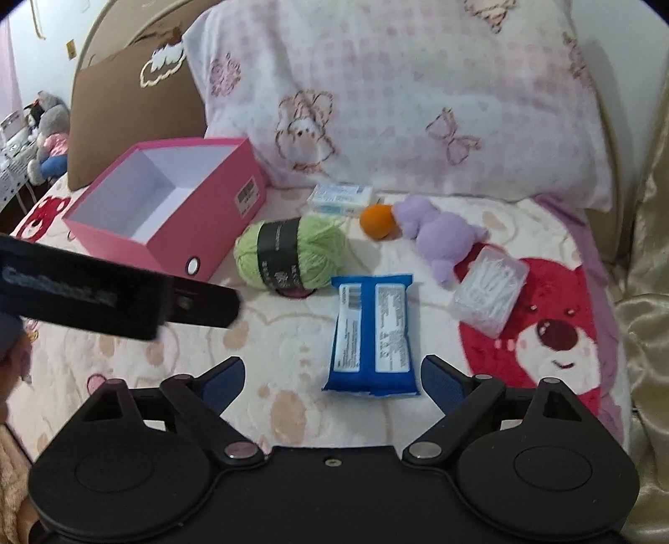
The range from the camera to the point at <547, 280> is 29.5 cm.
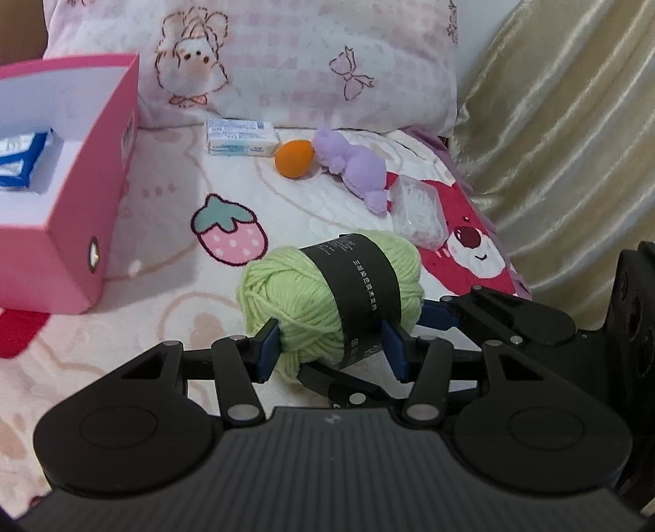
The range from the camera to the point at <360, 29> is 33.7 cm.
